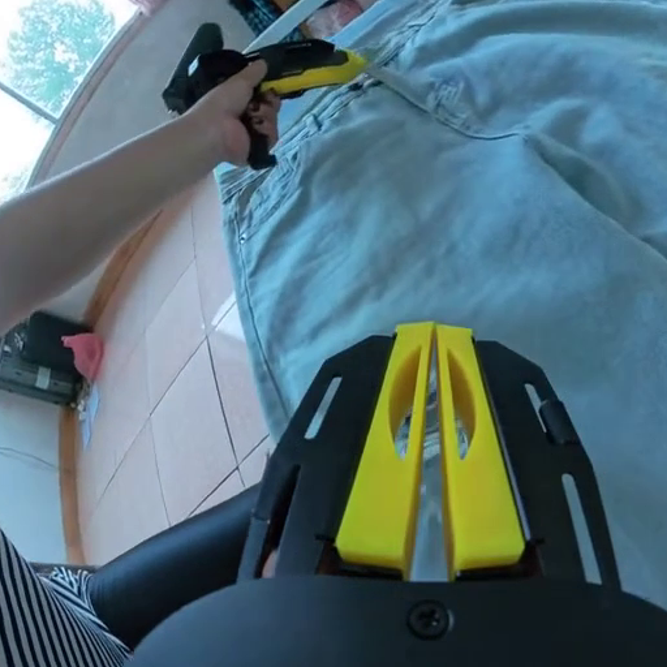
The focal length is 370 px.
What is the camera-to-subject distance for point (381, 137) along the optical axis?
335mm

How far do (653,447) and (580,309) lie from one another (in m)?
0.087

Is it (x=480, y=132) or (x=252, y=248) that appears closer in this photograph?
(x=480, y=132)

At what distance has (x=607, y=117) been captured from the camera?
18.5cm

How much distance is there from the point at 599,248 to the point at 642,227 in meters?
0.039

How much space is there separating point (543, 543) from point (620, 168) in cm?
24.4

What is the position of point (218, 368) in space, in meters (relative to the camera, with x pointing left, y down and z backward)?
(0.460, 0.132, -1.449)

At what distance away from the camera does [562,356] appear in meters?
0.175

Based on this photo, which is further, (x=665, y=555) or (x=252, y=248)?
(x=252, y=248)

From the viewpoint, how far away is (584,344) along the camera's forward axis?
167 millimetres

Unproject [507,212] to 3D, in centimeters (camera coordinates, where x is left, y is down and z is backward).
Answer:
(-11.2, -8.2, -21.8)

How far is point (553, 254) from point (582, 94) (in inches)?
5.81

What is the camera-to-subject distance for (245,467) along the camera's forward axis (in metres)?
1.171

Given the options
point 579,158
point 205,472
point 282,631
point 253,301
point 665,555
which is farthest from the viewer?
point 205,472

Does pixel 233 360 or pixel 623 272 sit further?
pixel 233 360

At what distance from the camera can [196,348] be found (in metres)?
1.626

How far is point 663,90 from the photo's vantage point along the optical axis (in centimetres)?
15.6

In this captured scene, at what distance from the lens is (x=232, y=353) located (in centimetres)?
141.1

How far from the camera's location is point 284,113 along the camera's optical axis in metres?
0.490

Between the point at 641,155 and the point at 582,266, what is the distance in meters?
0.100

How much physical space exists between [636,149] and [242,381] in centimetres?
128.8

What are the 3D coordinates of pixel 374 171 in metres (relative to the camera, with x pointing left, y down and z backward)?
(-0.033, -0.152, -0.327)

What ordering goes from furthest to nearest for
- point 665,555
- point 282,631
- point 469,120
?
point 469,120 → point 665,555 → point 282,631
